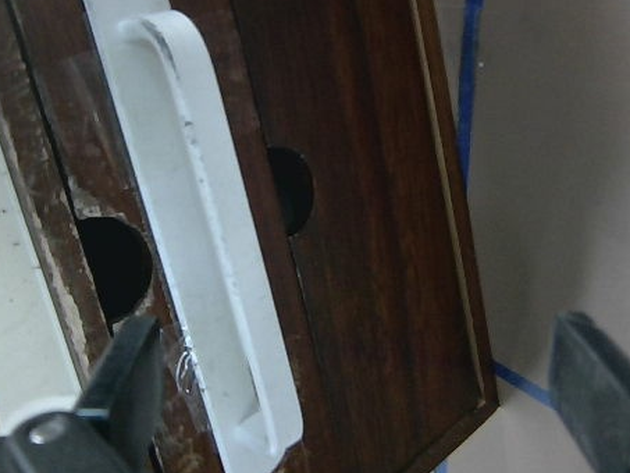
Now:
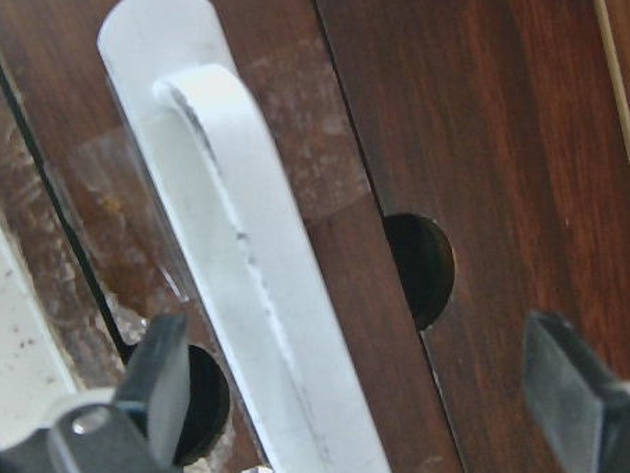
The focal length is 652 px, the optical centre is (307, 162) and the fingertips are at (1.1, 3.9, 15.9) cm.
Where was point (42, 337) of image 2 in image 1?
[13, 208]
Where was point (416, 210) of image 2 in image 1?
[290, 146]
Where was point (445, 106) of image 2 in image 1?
[312, 74]
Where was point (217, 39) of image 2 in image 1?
out of view
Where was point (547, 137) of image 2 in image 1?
[379, 106]
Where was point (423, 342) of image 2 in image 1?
[290, 246]
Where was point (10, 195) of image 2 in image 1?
[7, 89]
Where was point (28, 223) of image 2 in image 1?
[18, 112]
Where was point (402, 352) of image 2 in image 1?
[277, 251]
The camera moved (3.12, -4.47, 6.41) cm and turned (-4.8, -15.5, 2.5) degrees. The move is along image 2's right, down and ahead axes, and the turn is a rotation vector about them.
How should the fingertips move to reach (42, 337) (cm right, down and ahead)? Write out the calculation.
Same point in image 1: (13, 208)
Lens distortion: small
Without the rotation = (13, 208) rotated by (4.8, 15.5, -2.5) degrees = (208, 160)
Disparity in y = 160 - 337 = -177 px
Pixels from centre = 160 - 162 = -2 px
Depth = (focal length * move down - pixels from centre * move ahead) / disparity = (652 * (-4.47) - (-2) * 6.41) / (-177) = (-2914.44 - (-12.82)) / (-177) = -2901.62 / (-177) = 16.4 cm
Right of the camera = (x - centre x) * depth / focal length = (42 - 307) * 16.4 / 652 = -6.7 cm
Down from the camera = (y - centre y) * depth / focal length = (337 - 162) * 16.4 / 652 = 4.4 cm
From the fingertips = (right, down, depth) - fingertips = (-6.7, 4.4, 16.4) - (1.1, 3.9, 15.9) = (-7.8, 0.5, 0.5) cm
Between the fingers? no
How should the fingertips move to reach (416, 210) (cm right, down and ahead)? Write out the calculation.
Same point in image 1: (290, 146)
Lens distortion: small
Without the rotation = (290, 146) rotated by (4.8, 15.5, -2.5) degrees = (468, 86)
Disparity in y = 86 - 210 = -124 px
Pixels from centre = 86 - 162 = -76 px
Depth = (focal length * move down - pixels from centre * move ahead) / disparity = (652 * (-4.47) - (-76) * 6.41) / (-124) = (-2914.44 - (-487.16)) / (-124) = -2427.28 / (-124) = 19.6 cm
Right of the camera = (x - centre x) * depth / focal length = (416 - 307) * 19.6 / 652 = 3.3 cm
Down from the camera = (y - centre y) * depth / focal length = (210 - 162) * 19.6 / 652 = 1.4 cm
From the fingertips = (right, down, depth) - fingertips = (3.3, 1.4, 19.6) - (1.1, 3.9, 15.9) = (2.2, -2.5, 3.7) cm
Between the fingers? no
